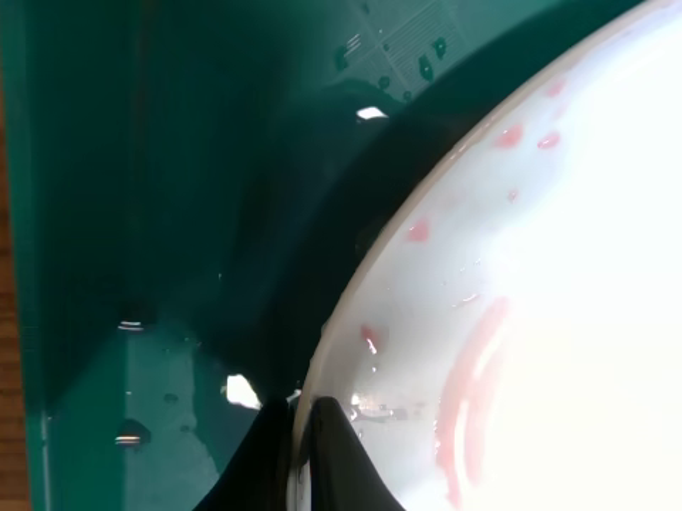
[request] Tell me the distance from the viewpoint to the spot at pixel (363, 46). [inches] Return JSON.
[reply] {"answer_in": 3}
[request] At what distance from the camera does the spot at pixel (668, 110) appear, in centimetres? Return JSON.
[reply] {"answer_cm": 9}
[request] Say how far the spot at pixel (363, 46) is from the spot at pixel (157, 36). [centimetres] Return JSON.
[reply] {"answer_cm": 3}
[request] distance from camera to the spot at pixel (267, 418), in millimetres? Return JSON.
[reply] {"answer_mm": 80}
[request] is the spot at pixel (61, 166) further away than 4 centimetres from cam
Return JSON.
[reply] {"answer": true}
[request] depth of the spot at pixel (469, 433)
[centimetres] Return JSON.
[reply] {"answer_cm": 11}
